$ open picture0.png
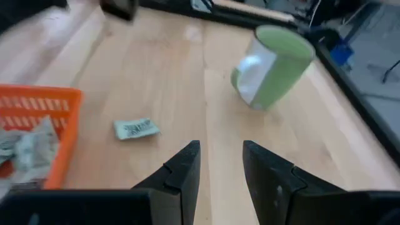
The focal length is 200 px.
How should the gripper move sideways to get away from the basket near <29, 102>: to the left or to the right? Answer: Right
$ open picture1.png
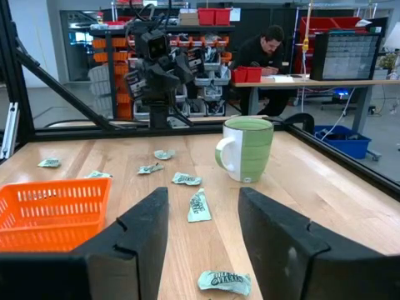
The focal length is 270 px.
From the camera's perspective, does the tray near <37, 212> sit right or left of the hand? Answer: Left
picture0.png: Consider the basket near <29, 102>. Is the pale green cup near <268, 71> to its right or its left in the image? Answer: Right
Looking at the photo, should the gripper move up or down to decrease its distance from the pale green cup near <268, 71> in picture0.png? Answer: Up
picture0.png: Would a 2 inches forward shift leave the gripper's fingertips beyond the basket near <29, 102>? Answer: Nope
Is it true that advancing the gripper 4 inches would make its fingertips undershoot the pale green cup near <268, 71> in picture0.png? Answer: Yep
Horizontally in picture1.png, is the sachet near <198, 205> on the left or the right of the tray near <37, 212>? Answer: Right
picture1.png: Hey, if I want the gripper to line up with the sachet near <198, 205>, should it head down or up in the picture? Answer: Down
